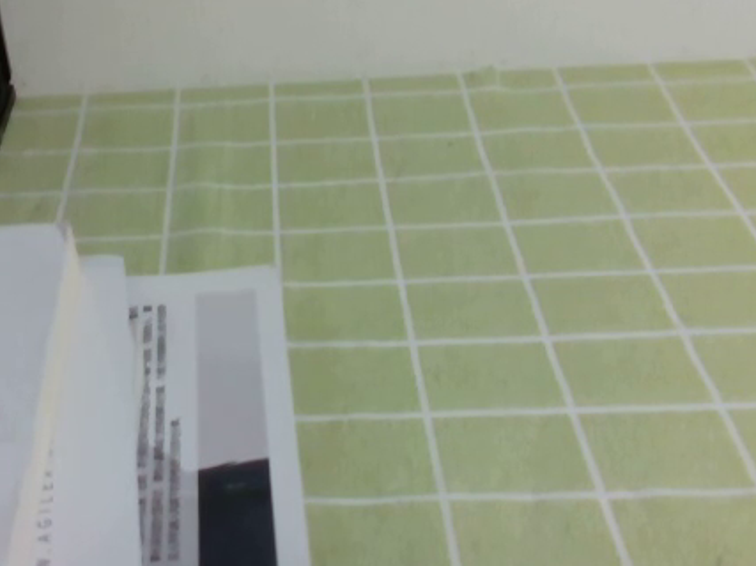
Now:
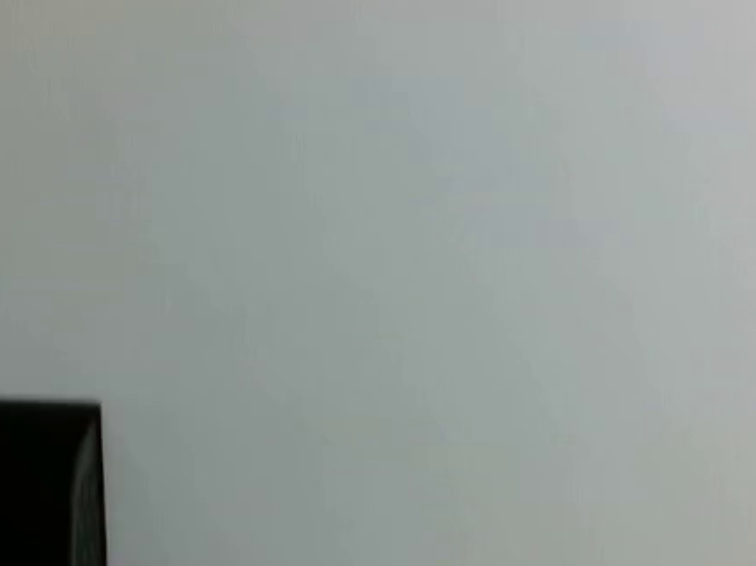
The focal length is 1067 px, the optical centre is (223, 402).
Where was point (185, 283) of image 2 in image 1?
out of view
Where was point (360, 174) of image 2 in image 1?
out of view
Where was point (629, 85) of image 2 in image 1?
out of view
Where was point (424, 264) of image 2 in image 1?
out of view
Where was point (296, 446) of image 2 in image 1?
out of view
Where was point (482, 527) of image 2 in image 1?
out of view
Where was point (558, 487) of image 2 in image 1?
out of view
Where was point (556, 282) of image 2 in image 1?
out of view
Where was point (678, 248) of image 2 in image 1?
out of view
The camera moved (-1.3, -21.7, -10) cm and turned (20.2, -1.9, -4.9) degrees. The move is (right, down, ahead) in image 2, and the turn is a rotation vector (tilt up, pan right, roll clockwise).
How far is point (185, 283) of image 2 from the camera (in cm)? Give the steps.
In image 1: out of view, so can't triangulate
Depth: about 55.9 cm
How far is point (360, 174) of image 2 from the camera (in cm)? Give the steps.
In image 1: out of view, so can't triangulate
Depth: about 53.3 cm
